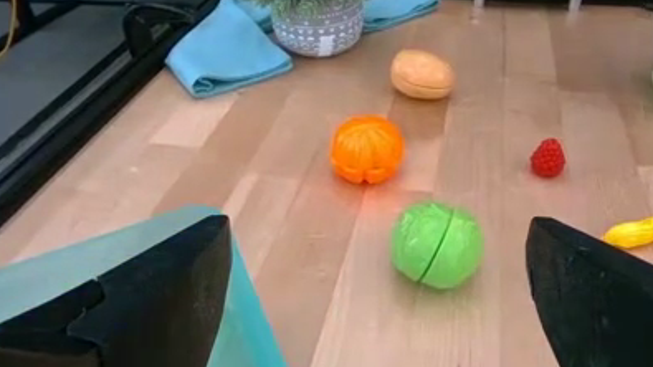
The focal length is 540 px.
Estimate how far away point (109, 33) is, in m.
2.674
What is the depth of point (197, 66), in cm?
50.6
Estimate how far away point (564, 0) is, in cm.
61.4
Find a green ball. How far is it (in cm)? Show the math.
Position in the image: (437, 237)
Edge pixels: (393, 231), (479, 259)
Apparent span = √((479 - 393)² + (259 - 231)²) = 90 px
Physical span ≈ 4.9 cm
Distance = focal length × physical span / apparent span = 540 × 4.9 / 90 = 29.4 cm
